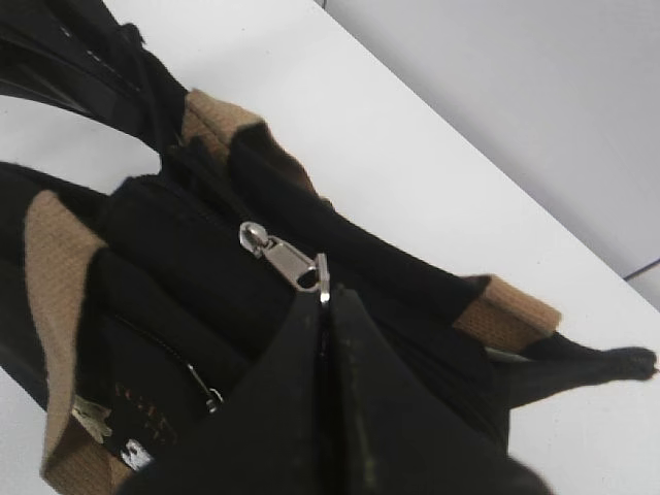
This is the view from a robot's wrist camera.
What's nearer the camera in this picture, the small pocket zipper at (201, 387) or the point at (371, 203)? Answer in a sentence.
=> In the comparison between the small pocket zipper at (201, 387) and the point at (371, 203), the closer to the camera is the small pocket zipper at (201, 387).
What's nearer the camera in this picture, the point at (72, 251) or the point at (431, 120)? Answer in a sentence.
=> In the comparison between the point at (72, 251) and the point at (431, 120), the closer to the camera is the point at (72, 251).
What's nearer the camera in this picture, the point at (230, 261) or the point at (363, 198)? Answer in a sentence.
=> In the comparison between the point at (230, 261) and the point at (363, 198), the closer to the camera is the point at (230, 261).
How far is the point at (401, 171) from where the picture was taken? Answer in a sentence.
=> Looking through the camera, the point at (401, 171) is about 429 millimetres away.
how far away is the point at (634, 154) from the camera in this shot
Answer in a sentence.
=> The point at (634, 154) sits 376 millimetres from the camera.
How far apart, point to point, are the small pocket zipper at (201, 387) and the point at (72, 251)? Answer in a sentence.
=> The small pocket zipper at (201, 387) and the point at (72, 251) are 59 millimetres apart.
